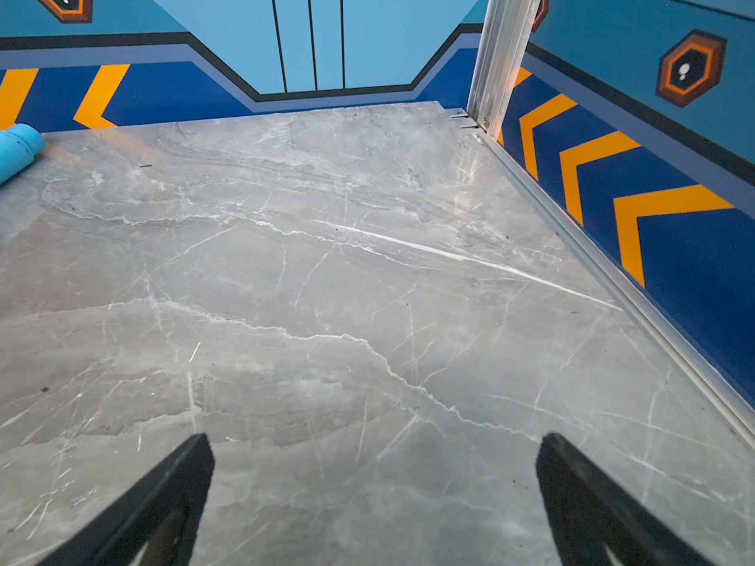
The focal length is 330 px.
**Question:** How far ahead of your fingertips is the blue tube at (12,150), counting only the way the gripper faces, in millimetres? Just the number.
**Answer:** 243

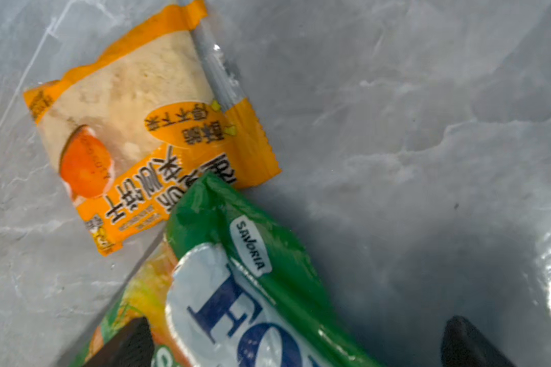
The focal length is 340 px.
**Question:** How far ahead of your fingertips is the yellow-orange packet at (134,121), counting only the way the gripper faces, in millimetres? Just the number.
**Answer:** 56

